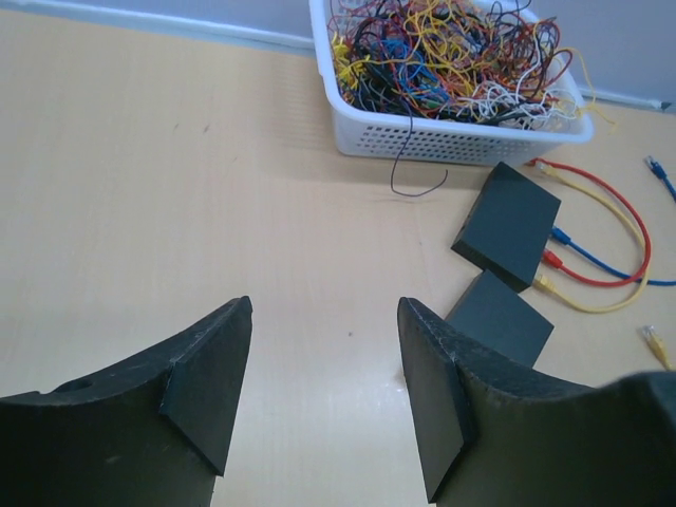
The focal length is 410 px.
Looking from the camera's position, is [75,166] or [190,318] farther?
[75,166]

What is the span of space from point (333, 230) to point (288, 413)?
201 millimetres

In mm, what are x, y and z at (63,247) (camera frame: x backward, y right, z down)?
(-386, -262, -11)

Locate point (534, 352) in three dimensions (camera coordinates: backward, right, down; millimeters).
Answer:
(-437, 206, 99)

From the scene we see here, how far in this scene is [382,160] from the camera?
0.54 m

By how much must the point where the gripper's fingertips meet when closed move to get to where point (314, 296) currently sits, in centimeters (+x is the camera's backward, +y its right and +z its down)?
(-28.0, -2.2, 2.2)

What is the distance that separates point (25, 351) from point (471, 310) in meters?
0.41

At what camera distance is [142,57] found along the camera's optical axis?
0.51 m

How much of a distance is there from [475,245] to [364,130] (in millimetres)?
183

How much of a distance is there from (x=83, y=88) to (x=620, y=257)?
0.72m

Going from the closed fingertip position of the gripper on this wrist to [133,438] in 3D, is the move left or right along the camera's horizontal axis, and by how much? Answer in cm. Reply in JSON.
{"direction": "left", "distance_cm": 2.8}

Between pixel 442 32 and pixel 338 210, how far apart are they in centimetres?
27.5

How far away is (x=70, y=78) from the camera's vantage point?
472 millimetres

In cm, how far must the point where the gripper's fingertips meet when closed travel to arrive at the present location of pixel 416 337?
4.5

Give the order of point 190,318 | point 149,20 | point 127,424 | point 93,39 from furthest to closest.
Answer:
point 149,20 → point 93,39 → point 190,318 → point 127,424

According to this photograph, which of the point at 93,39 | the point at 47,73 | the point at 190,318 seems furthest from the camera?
the point at 93,39

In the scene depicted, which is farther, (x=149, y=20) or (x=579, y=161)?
(x=579, y=161)

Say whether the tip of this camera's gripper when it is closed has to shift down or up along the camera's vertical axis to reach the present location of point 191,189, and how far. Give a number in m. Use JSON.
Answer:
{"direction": "up", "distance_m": 0.092}

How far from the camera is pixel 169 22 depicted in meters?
0.55

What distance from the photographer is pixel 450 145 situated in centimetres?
50.1

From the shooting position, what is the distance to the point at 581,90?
73.4 centimetres

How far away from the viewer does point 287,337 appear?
403mm

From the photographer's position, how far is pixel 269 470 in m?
0.35

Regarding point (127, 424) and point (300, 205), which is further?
point (300, 205)

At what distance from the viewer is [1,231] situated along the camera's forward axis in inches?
14.90

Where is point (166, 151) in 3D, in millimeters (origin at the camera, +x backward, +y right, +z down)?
(-462, -196, -121)

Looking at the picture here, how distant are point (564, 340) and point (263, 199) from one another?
0.39 metres
